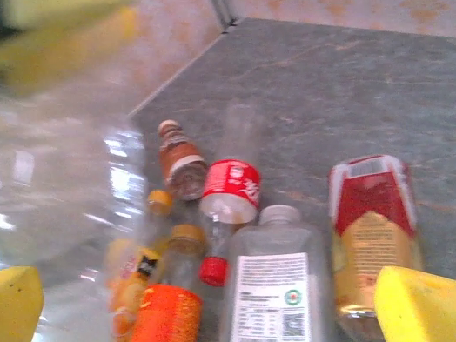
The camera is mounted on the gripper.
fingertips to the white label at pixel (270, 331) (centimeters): 19.3
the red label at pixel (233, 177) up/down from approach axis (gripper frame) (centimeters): down by 10.7
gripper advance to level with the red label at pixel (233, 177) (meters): 0.246
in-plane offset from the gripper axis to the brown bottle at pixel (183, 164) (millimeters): left by 28 / down by 112
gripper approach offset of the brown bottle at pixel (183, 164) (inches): 11.2
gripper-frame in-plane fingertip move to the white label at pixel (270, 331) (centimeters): right by 4.7 / down by 15.8
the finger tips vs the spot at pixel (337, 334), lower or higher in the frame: higher
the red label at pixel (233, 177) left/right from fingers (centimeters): right by 2.8
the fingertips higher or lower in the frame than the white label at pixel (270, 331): higher
